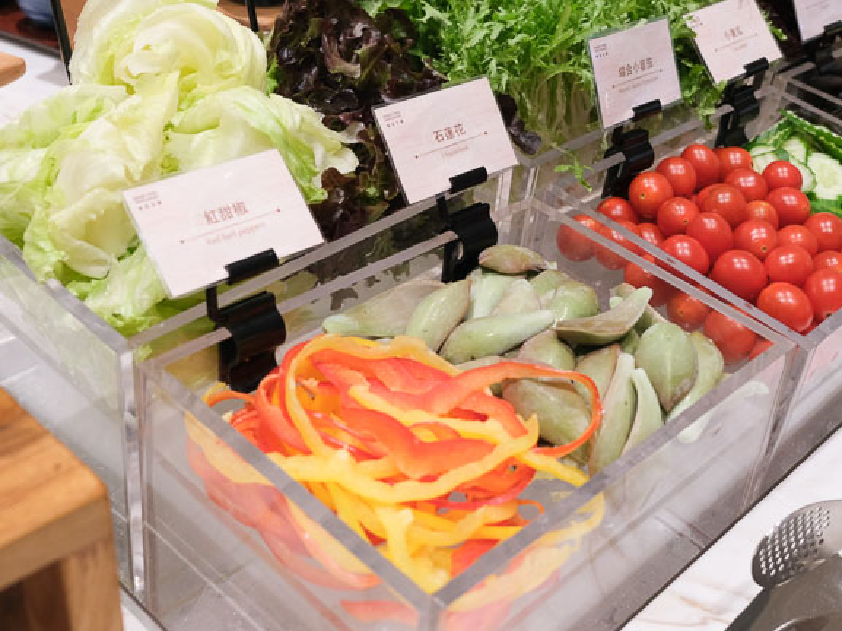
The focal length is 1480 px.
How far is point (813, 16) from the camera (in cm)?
141.8
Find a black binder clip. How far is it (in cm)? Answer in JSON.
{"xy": [248, 324], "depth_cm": 91.0}
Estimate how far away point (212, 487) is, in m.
0.838
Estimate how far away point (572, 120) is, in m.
1.238
